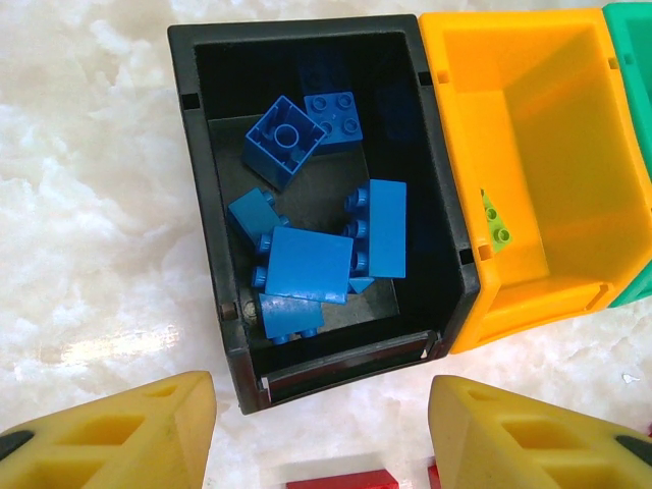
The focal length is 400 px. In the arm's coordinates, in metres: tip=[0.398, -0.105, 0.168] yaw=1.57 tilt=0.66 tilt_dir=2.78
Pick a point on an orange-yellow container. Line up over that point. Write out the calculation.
Orange-yellow container: pixel (531, 91)
Where the gripper would land: (255, 344)
Error right in the image ≈ 0.182 m
Error up in the image ≈ 0.170 m
Image right, in the arm's axes = (cos(yaw), sin(yaw)) = (cos(1.57), sin(1.57)) = (0.001, 1.000)
Image up, in the arm's axes = (-sin(yaw), cos(yaw)) = (-1.000, 0.001)
Move = error right × image right + error up × image up = 0.182 × (0.001, 1.000) + 0.170 × (-1.000, 0.001) = (-0.170, 0.182) m
New position = tip + move = (0.398, -0.105) + (-0.170, 0.182) = (0.228, 0.077) m
Distance to move = √((-0.170)² + 0.182²) = 0.249 m
Lined up before moving (within 0.02 m)? 0.249 ≥ 0.02, so no
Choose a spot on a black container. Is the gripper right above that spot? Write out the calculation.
Black container: pixel (234, 68)
Where the gripper would land: (255, 344)
Error right in the image ≈ -0.020 m
Error up in the image ≈ 0.136 m
Image right, in the arm's axes = (cos(yaw), sin(yaw)) = (cos(1.57), sin(1.57)) = (0.001, 1.000)
Image up, in the arm's axes = (-sin(yaw), cos(yaw)) = (-1.000, 0.001)
Move = error right × image right + error up × image up = -0.020 × (0.001, 1.000) + 0.136 × (-1.000, 0.001) = (-0.136, -0.020) m
New position = tip + move = (0.398, -0.105) + (-0.136, -0.020) = (0.262, -0.125) m
Distance to move = √((-0.136)² + (-0.020)²) = 0.137 m
Lined up (within 0.02 m)? 0.137 ≥ 0.02, so no
